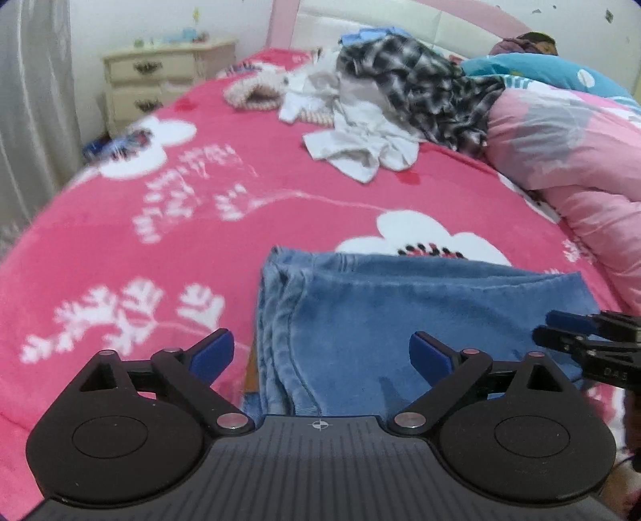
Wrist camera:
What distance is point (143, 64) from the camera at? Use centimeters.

~88.2 centimeters.

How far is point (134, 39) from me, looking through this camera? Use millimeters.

~905 millimeters.

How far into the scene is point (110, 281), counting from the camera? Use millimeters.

~215 millimeters.

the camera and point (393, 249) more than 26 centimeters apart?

Yes.

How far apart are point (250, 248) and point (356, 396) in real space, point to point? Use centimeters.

~16.7 centimeters.

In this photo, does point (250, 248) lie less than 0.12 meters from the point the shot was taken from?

No.

